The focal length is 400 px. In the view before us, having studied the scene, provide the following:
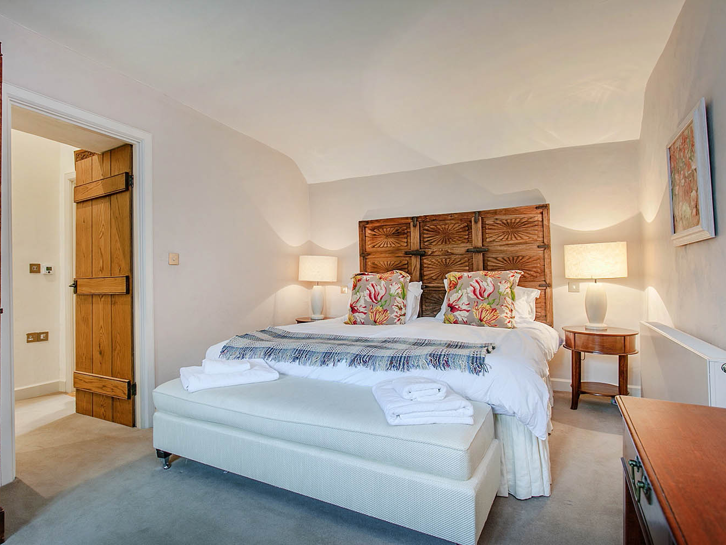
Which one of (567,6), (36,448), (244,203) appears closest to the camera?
(567,6)

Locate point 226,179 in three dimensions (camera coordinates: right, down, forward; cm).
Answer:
(-123, -84, 357)

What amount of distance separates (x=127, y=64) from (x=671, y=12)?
316 centimetres

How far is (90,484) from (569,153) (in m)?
4.18

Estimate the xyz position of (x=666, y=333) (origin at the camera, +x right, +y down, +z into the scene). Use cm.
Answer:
(157, 31, 212)

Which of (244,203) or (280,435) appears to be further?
(244,203)

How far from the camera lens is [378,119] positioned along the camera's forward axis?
3.48 m

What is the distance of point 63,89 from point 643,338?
423cm

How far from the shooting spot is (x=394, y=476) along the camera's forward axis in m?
1.52

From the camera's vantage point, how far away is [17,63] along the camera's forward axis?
85.0 inches

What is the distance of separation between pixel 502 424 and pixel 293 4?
2322 millimetres

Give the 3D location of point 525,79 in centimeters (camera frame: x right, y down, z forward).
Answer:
(110, -132, 277)

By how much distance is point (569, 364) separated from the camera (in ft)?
11.8

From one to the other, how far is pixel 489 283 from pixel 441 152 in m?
1.46

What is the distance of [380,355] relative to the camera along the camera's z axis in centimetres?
211

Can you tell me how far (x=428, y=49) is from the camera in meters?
2.42

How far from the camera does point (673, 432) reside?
889mm

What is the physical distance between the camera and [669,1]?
6.66 feet

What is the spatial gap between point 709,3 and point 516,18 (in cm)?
80

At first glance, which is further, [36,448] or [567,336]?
[567,336]

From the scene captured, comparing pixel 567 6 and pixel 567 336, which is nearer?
pixel 567 6

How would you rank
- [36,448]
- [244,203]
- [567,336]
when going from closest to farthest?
[36,448], [567,336], [244,203]

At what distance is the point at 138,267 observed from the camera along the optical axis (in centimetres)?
285
